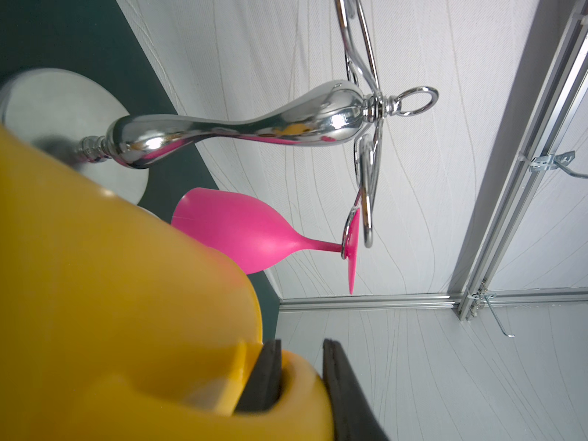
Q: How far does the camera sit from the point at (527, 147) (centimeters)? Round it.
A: about 38 cm
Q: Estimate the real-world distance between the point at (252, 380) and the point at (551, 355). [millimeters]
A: about 920 mm
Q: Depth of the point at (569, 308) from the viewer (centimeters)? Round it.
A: about 68 cm
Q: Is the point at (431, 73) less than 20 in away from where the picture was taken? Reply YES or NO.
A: YES
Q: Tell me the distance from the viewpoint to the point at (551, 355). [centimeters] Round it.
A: about 63 cm
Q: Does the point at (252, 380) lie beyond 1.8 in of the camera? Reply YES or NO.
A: YES
